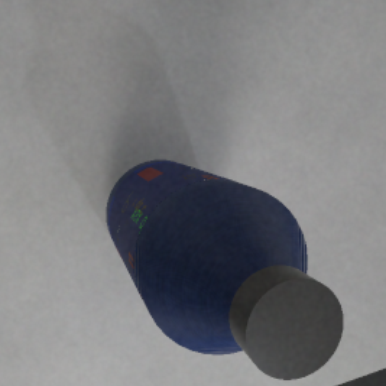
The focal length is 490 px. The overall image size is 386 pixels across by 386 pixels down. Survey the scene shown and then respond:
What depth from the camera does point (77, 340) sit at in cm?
30.6

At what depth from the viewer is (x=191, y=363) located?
1.084 ft

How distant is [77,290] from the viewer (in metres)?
0.302

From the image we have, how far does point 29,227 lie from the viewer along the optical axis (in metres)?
0.288

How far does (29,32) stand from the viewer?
0.896 feet

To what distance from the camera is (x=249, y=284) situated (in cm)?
14.3

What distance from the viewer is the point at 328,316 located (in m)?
0.140

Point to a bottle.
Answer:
(220, 266)
